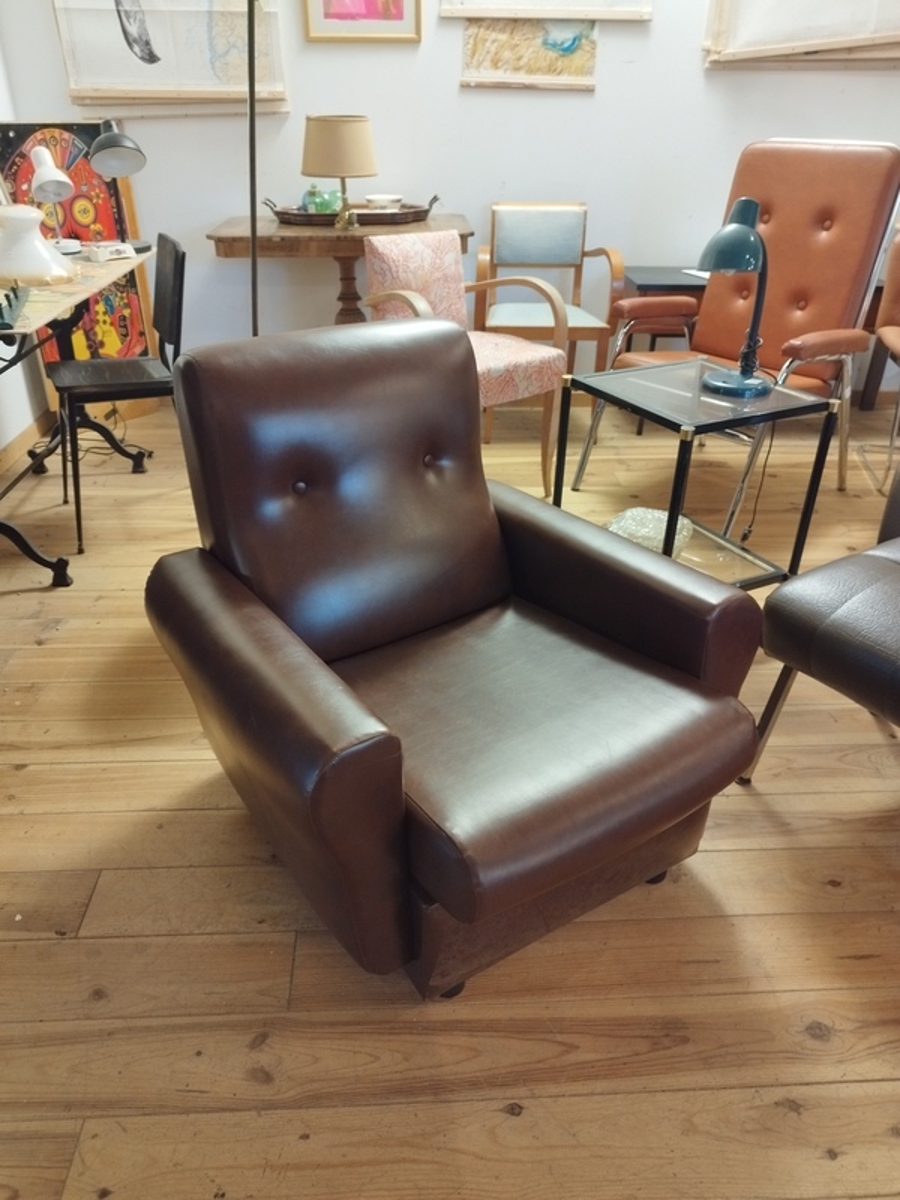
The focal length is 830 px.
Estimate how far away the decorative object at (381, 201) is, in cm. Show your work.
Edges: (365, 201), (402, 201)
True size ~ 14.1 cm
Size in the image = 402 - 365 = 37 px
Depth = focal length * true size / size in the image = 830 * 14.1 / 37 = 316.3 cm
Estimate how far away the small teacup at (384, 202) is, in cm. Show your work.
Edges: (365, 202), (402, 202)
True size ~ 14.1 cm
Size in the image = 402 - 365 = 37 px
Depth = focal length * true size / size in the image = 830 * 14.1 / 37 = 316.3 cm
